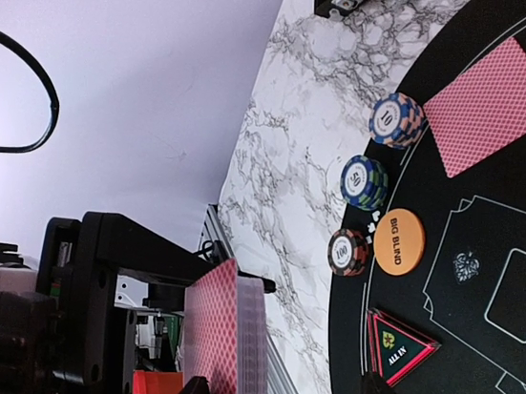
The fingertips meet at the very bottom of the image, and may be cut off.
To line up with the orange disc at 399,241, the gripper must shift right.
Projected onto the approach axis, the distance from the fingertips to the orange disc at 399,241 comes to 14cm.
